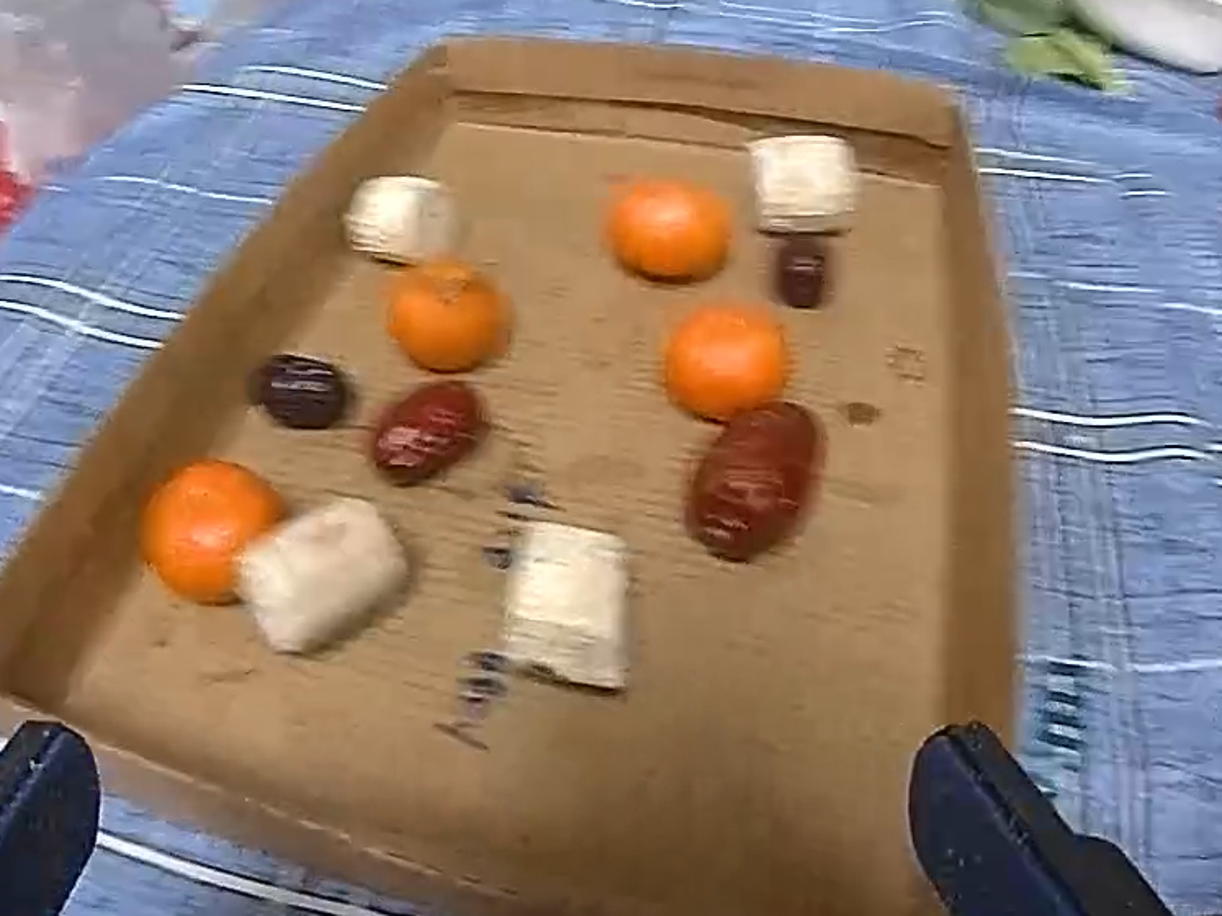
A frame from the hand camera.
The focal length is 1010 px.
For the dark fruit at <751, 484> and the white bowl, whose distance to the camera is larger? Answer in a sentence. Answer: Seen from the camera, of the dark fruit at <751, 484> and the white bowl the further one is the white bowl.
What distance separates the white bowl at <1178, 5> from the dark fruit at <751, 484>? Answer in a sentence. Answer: The straight-line distance between the white bowl at <1178, 5> and the dark fruit at <751, 484> is 40.0 cm.
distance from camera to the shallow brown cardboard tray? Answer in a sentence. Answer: The shallow brown cardboard tray has a depth from the camera of 18.6 cm.
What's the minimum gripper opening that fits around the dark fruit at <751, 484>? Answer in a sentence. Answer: In reality, the dark fruit at <751, 484> is 2.7 cm wide.
